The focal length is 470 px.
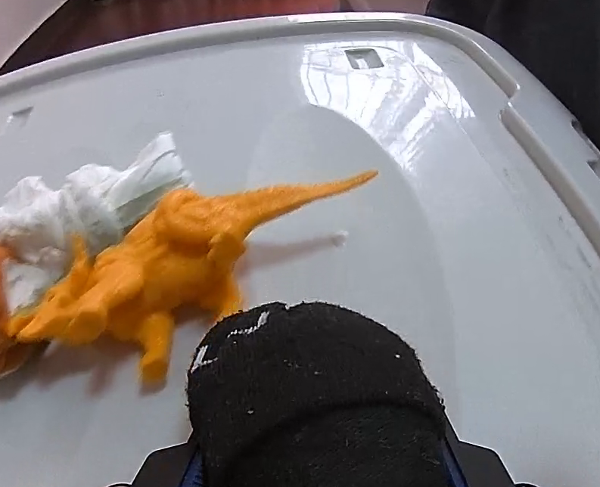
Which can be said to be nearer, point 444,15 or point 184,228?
point 184,228

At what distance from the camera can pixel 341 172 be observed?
0.662 feet

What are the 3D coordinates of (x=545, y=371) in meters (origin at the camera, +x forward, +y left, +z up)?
(0.131, -0.080, -0.040)

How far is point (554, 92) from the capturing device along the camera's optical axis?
10.28 inches

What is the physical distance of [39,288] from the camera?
0.14 m

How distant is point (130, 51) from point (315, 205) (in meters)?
0.21

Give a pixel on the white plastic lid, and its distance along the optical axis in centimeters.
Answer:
(474, 231), 17.5 centimeters

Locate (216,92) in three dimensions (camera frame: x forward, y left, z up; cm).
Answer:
(25.7, 4.9, 8.8)

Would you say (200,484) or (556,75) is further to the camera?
(556,75)

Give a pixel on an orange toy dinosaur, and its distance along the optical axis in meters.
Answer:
[178, 269], 0.139 meters

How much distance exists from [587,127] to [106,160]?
264mm

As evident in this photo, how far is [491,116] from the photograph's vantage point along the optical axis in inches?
9.29

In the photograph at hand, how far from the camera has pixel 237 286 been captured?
0.506 feet

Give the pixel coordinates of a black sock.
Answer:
(322, 451)

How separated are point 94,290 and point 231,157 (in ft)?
0.34

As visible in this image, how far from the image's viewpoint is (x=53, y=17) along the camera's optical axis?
1.33 metres

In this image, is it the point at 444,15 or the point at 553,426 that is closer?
the point at 553,426

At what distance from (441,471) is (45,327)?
0.12m

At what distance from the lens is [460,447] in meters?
0.09

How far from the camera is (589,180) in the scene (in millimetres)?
188
